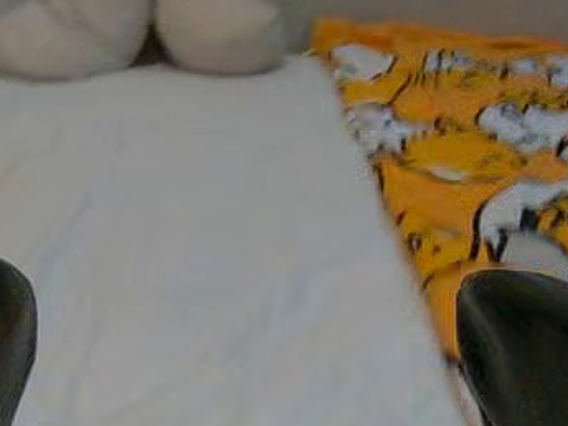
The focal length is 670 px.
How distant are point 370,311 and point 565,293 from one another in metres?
0.366

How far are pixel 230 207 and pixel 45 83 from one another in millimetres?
478

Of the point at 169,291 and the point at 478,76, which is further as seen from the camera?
the point at 478,76

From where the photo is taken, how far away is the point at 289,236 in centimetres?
54.4

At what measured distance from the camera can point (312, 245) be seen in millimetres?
534

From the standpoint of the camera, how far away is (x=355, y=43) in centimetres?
115.3

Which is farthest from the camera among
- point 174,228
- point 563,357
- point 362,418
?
point 174,228

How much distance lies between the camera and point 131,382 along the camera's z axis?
36.9 centimetres

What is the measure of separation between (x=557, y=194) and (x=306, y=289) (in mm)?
266

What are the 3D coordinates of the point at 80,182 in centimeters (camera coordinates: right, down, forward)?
(-19.6, -2.9, 62.5)

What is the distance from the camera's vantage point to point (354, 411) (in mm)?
361

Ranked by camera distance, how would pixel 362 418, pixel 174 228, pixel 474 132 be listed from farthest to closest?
1. pixel 474 132
2. pixel 174 228
3. pixel 362 418

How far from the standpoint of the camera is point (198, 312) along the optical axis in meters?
0.439

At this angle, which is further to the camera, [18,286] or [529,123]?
[529,123]

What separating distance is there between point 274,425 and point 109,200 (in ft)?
1.023

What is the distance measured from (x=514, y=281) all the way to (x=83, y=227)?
0.488 meters

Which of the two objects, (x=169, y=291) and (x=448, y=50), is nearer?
(x=169, y=291)

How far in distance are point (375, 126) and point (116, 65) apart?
43.9 centimetres

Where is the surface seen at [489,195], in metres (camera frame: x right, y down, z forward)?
(0.175, -0.014, 0.605)

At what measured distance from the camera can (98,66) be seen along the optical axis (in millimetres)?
987

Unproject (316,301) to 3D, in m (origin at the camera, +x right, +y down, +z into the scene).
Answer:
(0.021, 0.061, 0.459)

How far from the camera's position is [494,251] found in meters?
0.504

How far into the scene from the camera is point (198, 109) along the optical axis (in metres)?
0.833
